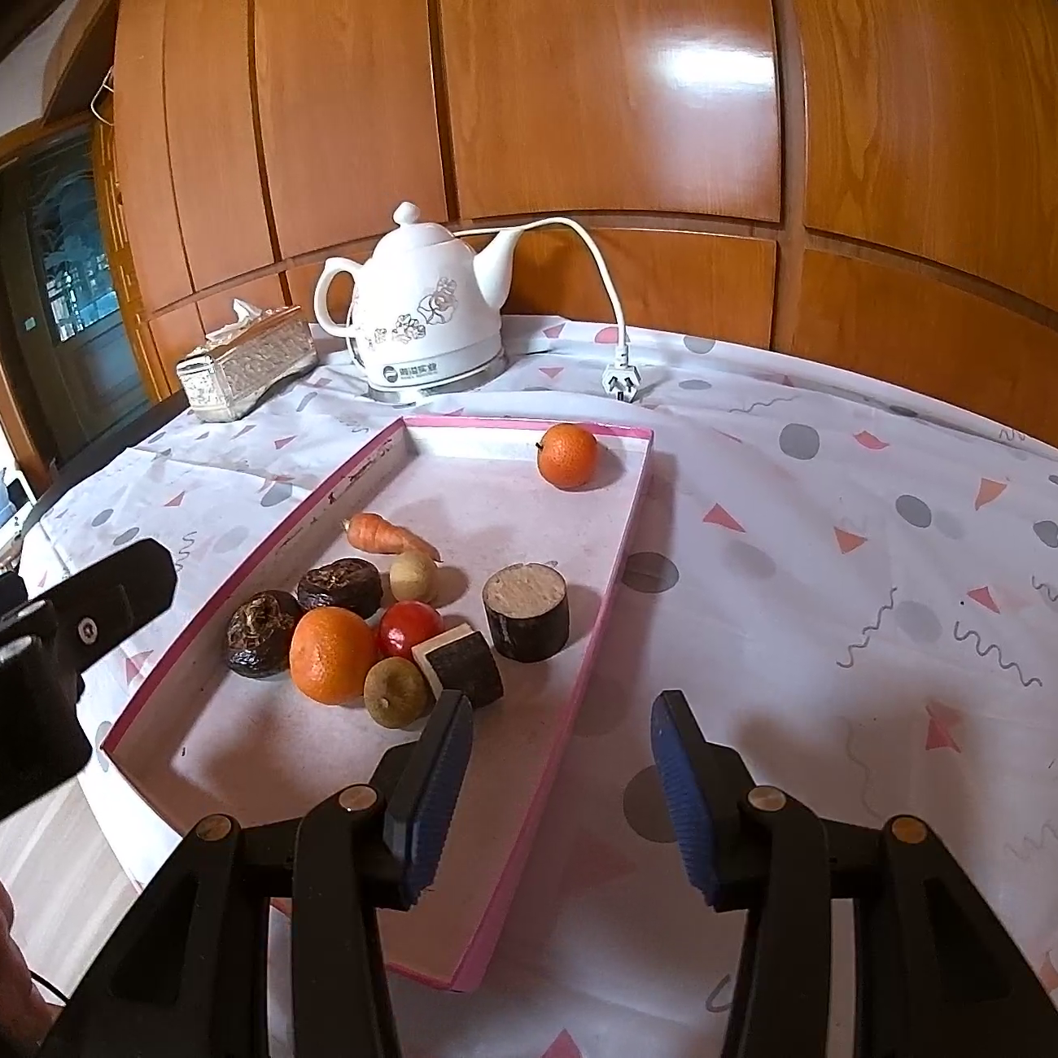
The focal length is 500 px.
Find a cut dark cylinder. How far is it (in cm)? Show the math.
Location: (528, 611)
Edge pixels: (521, 564), (531, 661)
Size in pixels = sqrt((531 - 521)^2 + (661 - 564)^2) = 98 px
True size: about 4.1 cm
Depth = focal length * true size / size in pixels = 500 * 4.1 / 98 = 20.9 cm
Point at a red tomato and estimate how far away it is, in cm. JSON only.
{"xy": [406, 626], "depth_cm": 19.6}
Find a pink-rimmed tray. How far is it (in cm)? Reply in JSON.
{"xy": [203, 740], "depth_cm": 17.8}
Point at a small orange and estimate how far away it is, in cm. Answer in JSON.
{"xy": [334, 644], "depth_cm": 17.8}
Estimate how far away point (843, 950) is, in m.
0.109
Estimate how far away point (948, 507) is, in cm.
28.4
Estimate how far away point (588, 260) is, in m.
0.462
